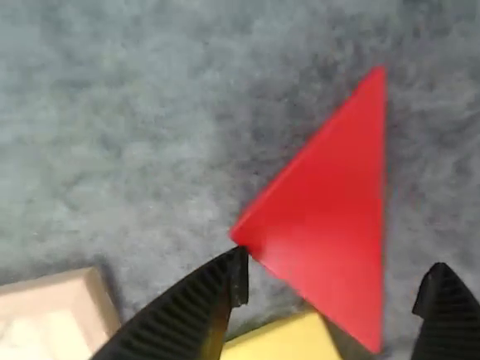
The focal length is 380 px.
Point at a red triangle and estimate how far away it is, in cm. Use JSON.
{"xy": [332, 202], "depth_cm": 11.9}
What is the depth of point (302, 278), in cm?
12.7
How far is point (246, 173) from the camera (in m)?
0.129
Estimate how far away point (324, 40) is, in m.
0.114
